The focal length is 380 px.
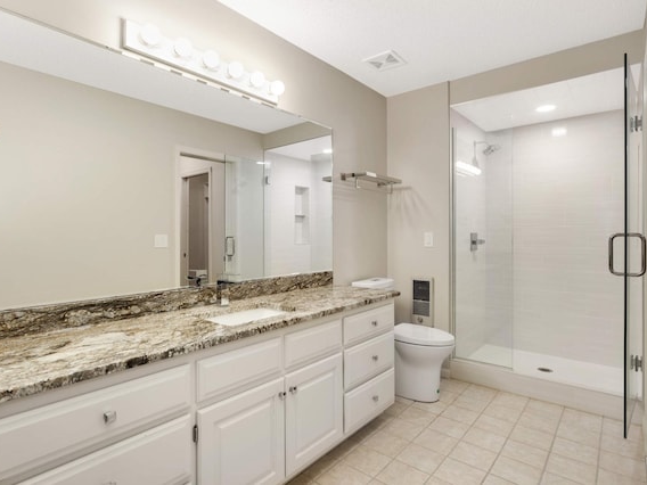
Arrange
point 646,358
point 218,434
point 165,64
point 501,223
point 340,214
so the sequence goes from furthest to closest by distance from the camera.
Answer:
point 501,223
point 340,214
point 646,358
point 165,64
point 218,434

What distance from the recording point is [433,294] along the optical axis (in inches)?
127

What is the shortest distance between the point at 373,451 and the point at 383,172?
87.9 inches

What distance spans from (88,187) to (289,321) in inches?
40.2

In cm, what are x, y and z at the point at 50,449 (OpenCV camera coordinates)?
(-72, 55, 97)

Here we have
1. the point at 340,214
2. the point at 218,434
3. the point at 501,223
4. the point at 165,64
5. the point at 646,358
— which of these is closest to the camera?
the point at 218,434

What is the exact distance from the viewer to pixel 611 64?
2.53 meters

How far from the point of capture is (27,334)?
1.38m

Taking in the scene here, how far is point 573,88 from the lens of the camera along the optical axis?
9.29 feet

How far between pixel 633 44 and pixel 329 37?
1935 mm

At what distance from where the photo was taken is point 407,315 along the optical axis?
11.0 feet

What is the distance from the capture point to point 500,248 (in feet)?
11.5

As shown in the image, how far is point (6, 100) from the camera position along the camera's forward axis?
1.32 m

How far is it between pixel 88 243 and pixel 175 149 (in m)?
0.62

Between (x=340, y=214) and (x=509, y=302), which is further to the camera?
(x=509, y=302)

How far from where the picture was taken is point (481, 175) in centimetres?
349

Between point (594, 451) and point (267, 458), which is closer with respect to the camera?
point (267, 458)

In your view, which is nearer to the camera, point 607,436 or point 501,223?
point 607,436

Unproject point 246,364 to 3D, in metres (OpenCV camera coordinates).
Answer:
(-0.31, 0.49, 1.50)

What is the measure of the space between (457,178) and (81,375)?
303cm

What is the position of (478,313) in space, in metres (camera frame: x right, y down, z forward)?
(1.41, 0.65, 3.48)

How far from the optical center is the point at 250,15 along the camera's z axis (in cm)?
215

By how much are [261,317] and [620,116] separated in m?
3.42
